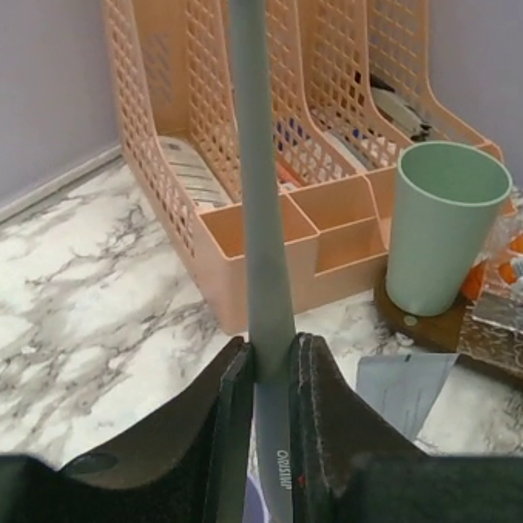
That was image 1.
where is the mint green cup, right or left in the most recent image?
right

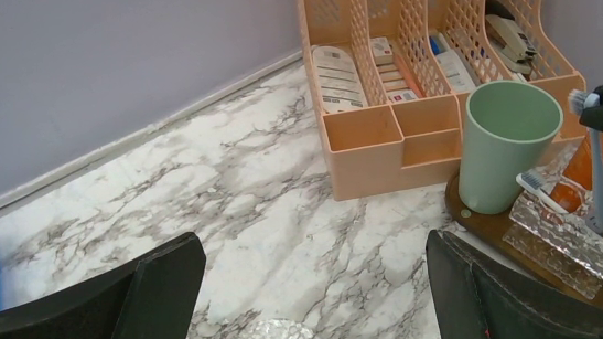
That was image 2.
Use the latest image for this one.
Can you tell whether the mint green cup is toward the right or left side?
right

